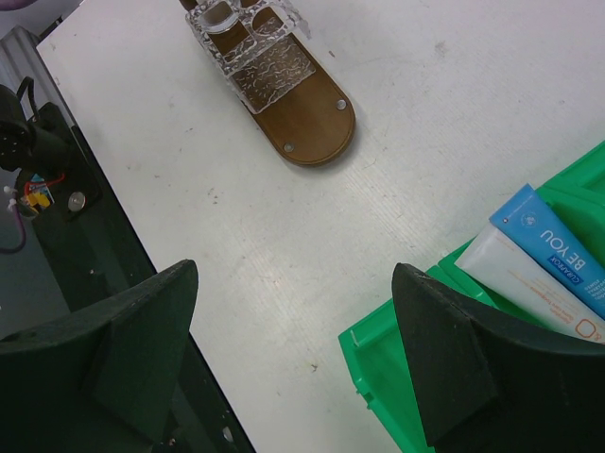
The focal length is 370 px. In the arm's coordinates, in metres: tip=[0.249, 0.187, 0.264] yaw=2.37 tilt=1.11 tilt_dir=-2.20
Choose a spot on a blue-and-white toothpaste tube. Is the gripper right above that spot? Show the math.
Blue-and-white toothpaste tube: at (526, 219)
Going straight down, the gripper lands at: (363, 294)
Offset right in the picture ≈ 0.148 m
Offset up in the picture ≈ 0.062 m
Picture right, in the arm's axes = (cos(yaw), sin(yaw)) = (cos(2.37), sin(2.37)) = (-0.717, 0.697)
Picture up, in the arm's axes = (-sin(yaw), cos(yaw)) = (-0.697, -0.717)
Move = offset right · picture right + offset up · picture up = 0.148 · (-0.717, 0.697) + 0.062 · (-0.697, -0.717) = (-0.149, 0.059) m
New position = tip + move = (0.249, 0.187) + (-0.149, 0.059) = (0.100, 0.246) m
Distance to move = √((-0.149)² + 0.059²) = 0.160 m
Lined up (within 0.02 m)? 0.160 ≥ 0.02, so no
